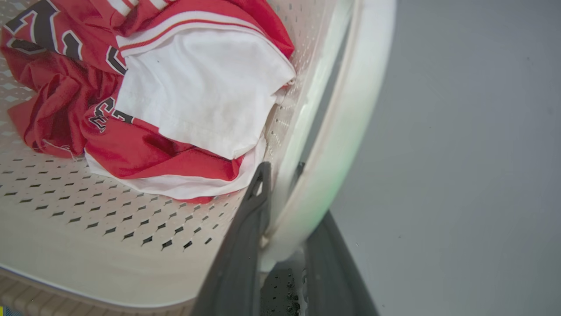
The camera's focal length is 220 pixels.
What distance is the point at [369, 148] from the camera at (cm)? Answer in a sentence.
The z-distance from the camera to the point at [369, 148] is 38.2 cm.
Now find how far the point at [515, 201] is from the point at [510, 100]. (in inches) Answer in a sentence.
The point at [510, 100] and the point at [515, 201] sit about 7.5 in from each other.
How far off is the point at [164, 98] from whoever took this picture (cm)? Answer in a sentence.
The point at [164, 98] sits 19.3 cm from the camera.
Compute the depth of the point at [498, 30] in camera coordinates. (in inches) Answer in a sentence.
The camera sees the point at [498, 30] at a depth of 14.9 in.
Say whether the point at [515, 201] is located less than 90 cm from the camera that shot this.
Yes.
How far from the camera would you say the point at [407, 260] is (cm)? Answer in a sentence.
The z-distance from the camera to the point at [407, 260] is 38.6 cm.
